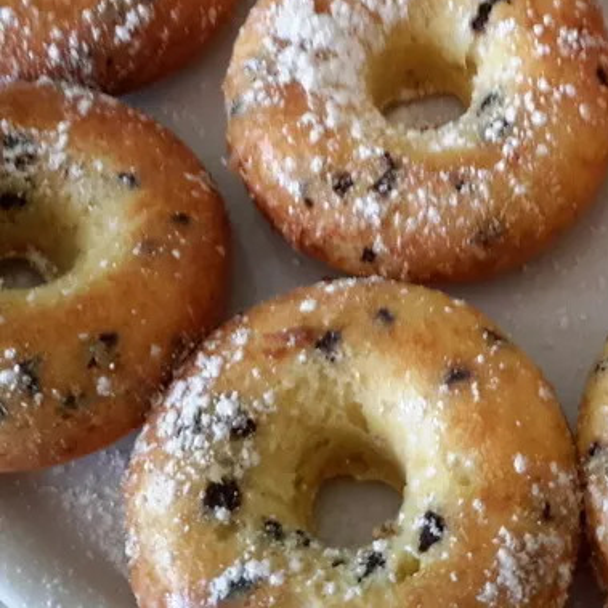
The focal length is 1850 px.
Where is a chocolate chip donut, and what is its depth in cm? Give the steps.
Location: (364, 429)
Edge pixels: (130, 467), (573, 451)
Apparent size = sqrt((573 - 130)^2 + (467 - 451)^2) = 443 px
Real size ≈ 7.9 cm
Distance = focal length * real size / apparent size = 1850 * 7.9 / 443 = 33.0 cm
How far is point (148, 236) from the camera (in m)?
0.351
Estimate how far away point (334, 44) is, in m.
0.371
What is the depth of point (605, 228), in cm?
37.5
